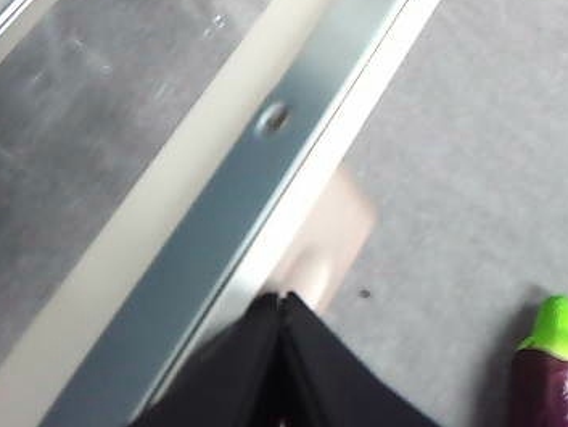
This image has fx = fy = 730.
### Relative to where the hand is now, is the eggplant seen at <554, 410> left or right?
Easy: right.

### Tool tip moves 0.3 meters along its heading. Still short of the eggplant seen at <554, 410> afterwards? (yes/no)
no

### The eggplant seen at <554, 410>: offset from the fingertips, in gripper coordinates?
Move 0.103 meters right, 0.111 meters down and 0.123 meters forward.

